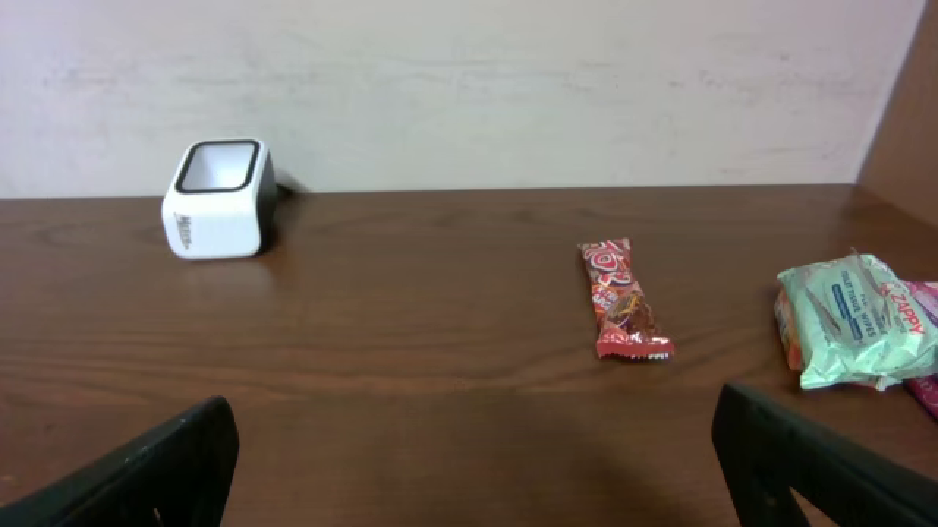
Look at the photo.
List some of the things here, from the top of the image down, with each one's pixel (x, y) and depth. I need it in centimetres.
1. white plastic cube device: [220, 199]; 44.1 cm
2. light green snack packet: [856, 321]; 30.5 cm
3. red snack wrapper: [628, 327]; 34.5 cm
4. red snack wrapper: [925, 390]; 30.7 cm

